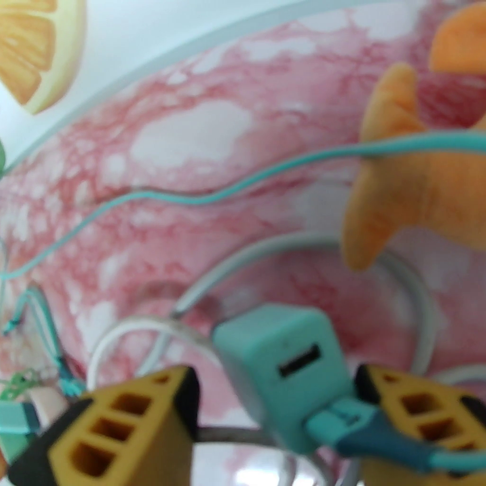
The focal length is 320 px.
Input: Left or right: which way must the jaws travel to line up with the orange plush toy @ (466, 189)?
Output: right
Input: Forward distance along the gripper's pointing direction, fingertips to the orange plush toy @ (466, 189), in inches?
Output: around 0.4 inches
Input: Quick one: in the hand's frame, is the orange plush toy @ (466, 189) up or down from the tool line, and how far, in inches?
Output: up 2.4 inches
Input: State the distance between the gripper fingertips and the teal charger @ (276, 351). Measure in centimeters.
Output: around 2.5 centimeters
